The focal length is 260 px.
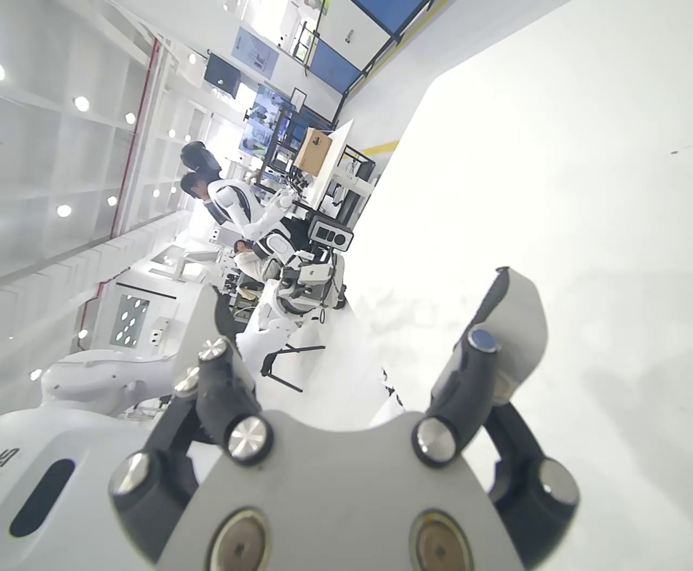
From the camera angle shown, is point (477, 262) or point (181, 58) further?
point (181, 58)

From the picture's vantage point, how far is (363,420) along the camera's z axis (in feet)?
5.043

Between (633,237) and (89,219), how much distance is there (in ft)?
20.426

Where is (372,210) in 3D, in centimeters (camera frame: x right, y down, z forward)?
(6.0, -17.0, 67.0)

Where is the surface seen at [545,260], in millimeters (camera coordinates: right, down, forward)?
(200, -12, 254)

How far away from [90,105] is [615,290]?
19.443 feet

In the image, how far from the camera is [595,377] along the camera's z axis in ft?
0.631

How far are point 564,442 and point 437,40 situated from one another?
2916 mm

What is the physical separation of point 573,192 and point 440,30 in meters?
2.752

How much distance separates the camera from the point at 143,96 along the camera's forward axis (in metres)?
4.305

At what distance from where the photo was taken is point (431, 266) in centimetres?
39.9

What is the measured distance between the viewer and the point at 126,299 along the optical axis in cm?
465.2

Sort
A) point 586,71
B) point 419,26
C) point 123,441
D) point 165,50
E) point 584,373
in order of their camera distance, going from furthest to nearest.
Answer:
point 165,50 → point 419,26 → point 123,441 → point 586,71 → point 584,373

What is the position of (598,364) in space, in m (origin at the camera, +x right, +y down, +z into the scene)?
(0.195, 0.073, 0.193)

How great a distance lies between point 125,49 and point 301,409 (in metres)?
5.894

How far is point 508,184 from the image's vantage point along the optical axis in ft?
1.057

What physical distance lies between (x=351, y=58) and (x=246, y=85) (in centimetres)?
216.9

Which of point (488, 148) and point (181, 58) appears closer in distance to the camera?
point (488, 148)

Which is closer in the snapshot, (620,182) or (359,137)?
(620,182)

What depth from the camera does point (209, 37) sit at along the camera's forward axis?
13.206 feet

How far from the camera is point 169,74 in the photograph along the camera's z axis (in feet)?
14.611

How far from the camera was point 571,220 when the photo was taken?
0.803 feet

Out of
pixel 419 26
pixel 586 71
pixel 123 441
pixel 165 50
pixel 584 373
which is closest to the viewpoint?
pixel 584 373
